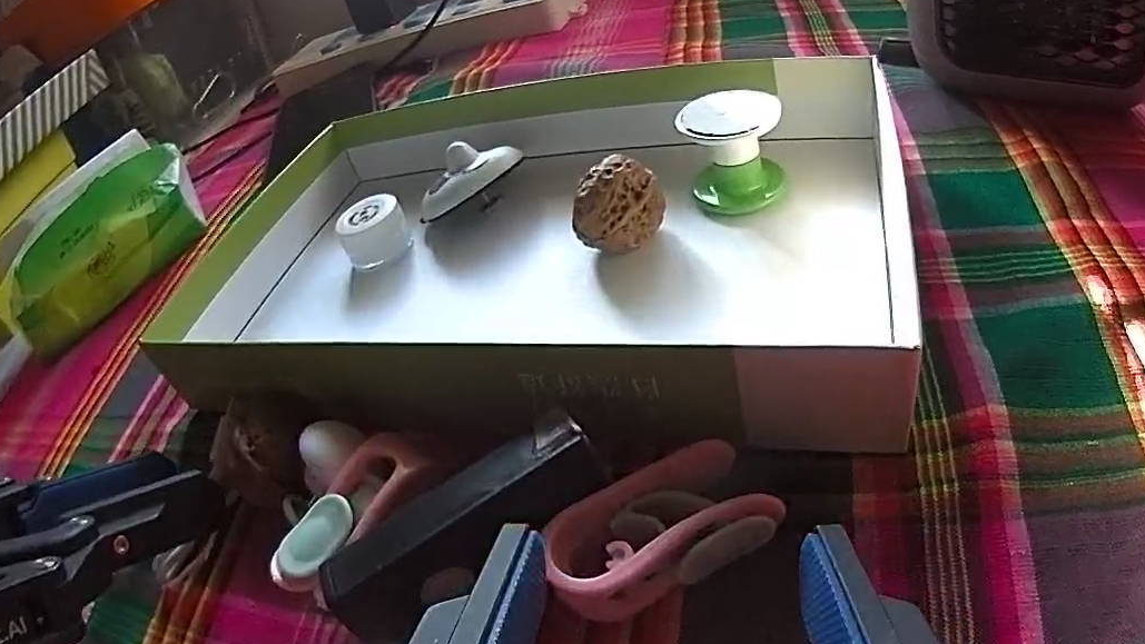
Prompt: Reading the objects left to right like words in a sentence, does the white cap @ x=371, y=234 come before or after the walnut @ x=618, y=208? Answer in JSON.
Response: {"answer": "before"}

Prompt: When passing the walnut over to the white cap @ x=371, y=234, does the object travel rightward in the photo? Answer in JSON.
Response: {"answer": "no"}

